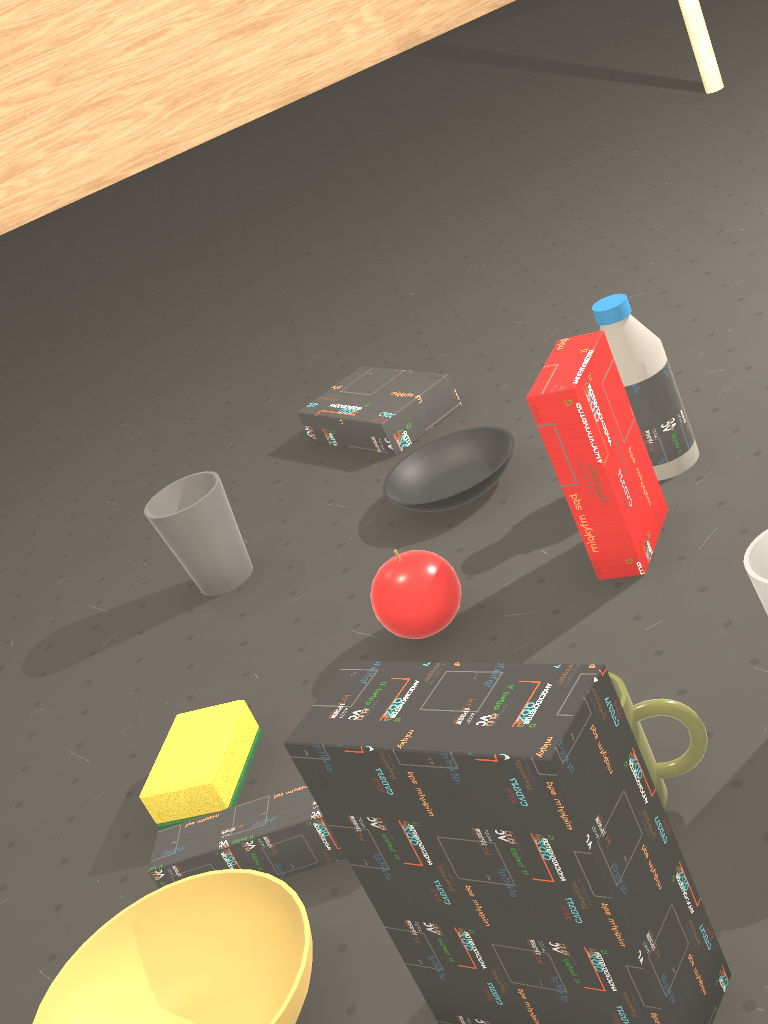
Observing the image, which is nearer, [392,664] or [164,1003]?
[392,664]

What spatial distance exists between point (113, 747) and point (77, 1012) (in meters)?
0.342

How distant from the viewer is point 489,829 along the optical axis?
64.9 cm

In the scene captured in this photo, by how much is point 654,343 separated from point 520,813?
0.617 m

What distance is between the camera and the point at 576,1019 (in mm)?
708

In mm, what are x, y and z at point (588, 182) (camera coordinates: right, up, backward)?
(294, 474, -2008)

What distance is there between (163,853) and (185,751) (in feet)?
0.391

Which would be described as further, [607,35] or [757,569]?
[607,35]

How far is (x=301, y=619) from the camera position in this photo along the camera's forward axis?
48.94 inches

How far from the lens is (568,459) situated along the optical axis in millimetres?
1048

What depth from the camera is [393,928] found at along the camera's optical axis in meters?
0.743

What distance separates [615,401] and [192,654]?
45.5cm

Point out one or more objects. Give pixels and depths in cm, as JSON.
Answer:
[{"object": "sponge", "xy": [201, 764], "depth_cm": 103.7}]

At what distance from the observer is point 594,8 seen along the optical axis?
307.9 centimetres

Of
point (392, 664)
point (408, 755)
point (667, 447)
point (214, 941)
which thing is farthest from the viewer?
point (667, 447)

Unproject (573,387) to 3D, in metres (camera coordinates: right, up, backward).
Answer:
(0.138, 0.090, -1.012)

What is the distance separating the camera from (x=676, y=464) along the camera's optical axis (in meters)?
1.191

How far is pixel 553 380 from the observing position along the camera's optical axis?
3.399 ft
